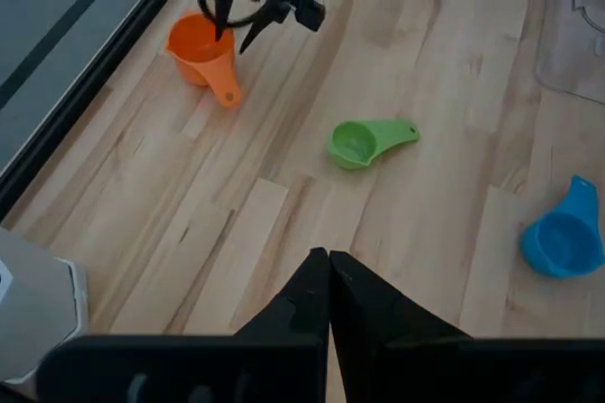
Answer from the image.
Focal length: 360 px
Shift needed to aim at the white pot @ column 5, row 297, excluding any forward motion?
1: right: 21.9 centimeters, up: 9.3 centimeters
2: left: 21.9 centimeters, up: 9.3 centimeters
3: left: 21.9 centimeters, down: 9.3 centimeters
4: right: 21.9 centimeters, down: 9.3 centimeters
3
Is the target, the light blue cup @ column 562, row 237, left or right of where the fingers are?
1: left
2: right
2
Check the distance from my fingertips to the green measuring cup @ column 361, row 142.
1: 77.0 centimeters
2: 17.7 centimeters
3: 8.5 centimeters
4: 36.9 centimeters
4
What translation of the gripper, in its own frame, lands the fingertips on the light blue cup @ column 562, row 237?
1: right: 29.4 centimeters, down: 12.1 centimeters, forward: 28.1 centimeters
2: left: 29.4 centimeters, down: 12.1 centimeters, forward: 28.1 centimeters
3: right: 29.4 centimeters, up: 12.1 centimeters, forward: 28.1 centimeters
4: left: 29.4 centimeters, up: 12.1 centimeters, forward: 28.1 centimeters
1
